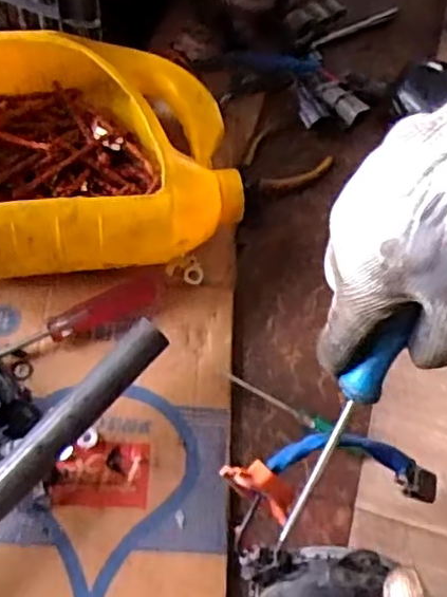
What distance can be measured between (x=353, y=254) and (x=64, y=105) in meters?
0.35

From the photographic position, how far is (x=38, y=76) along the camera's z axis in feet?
1.77

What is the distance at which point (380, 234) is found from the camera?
287 millimetres

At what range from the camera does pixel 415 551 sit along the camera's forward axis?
0.47 metres

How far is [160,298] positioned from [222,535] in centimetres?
17.2

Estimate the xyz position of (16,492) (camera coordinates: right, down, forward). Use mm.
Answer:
(-125, 117, 414)

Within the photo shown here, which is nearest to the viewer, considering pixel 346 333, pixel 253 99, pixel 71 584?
pixel 346 333

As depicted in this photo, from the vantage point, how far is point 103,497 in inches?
18.17

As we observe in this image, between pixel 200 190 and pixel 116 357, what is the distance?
12.8 centimetres

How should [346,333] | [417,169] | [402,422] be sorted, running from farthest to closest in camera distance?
[402,422], [346,333], [417,169]

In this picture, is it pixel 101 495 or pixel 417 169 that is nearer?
pixel 417 169

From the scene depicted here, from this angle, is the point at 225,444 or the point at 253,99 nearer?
the point at 225,444

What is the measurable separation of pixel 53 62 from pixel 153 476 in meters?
0.33

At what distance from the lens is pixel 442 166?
27.0cm

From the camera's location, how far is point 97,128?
1.757 feet

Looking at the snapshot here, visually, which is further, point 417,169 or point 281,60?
point 281,60

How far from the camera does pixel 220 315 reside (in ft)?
1.71

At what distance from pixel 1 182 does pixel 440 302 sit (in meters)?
0.36

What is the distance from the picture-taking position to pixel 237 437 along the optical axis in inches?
19.61

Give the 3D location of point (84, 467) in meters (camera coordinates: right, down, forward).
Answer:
(-0.095, 0.115, 0.466)

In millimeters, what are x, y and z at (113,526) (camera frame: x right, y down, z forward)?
(-72, 149, 452)

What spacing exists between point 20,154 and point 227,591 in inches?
13.66

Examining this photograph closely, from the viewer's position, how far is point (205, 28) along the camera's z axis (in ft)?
2.10
